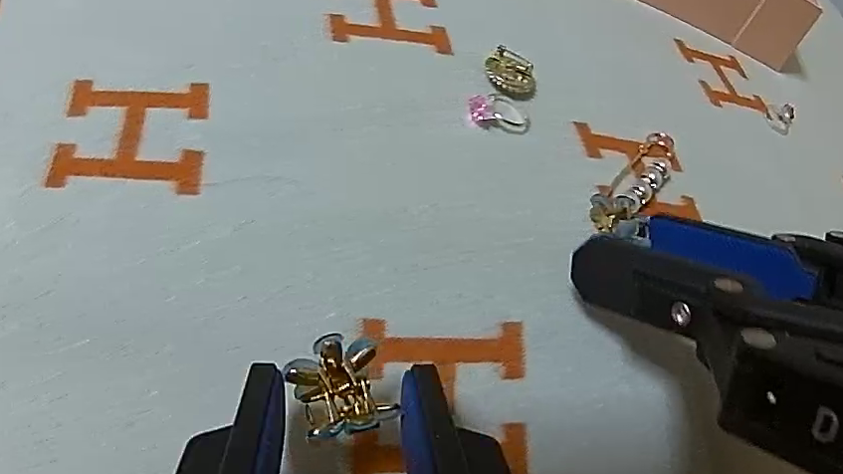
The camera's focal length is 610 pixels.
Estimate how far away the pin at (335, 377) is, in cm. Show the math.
Physical size ≈ 2.1 cm
Opposite edges: (321, 337), (355, 431)
Apparent size = sqrt((355 - 321)^2 + (431 - 337)^2) = 100 px
Distance from the camera = focal length * physical size / apparent size = 610 * 2.1 / 100 = 12.8 cm
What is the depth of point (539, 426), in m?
0.15
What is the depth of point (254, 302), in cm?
15.4
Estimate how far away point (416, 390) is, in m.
0.11
